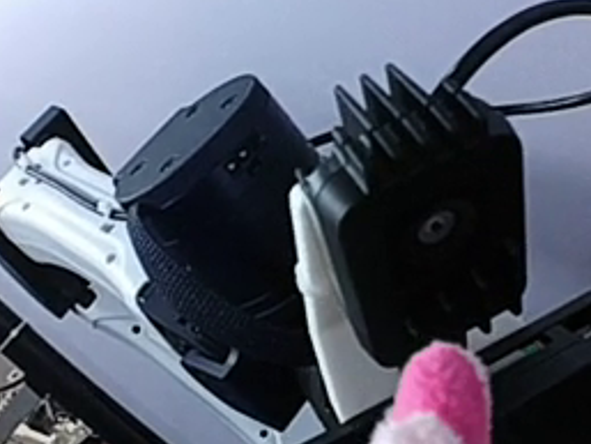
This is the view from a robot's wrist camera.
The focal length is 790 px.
Q1. Is the surface at (129, 31) set back farther from the camera than the surface at (380, 196)? Yes or no?
A1. Yes.

Q2. Tell me the distance between the camera and the surface at (116, 5). Report lengths in centimeters. Number only.
A2. 65.9

Q3. Looking at this photo, what's the depth of the surface at (341, 297)? Report lengths in centimeters. Number only.
A3. 14.3

Q4. between the surface at (162, 426) and the surface at (146, 3) which is further from camera
A4. surface at (162, 426)

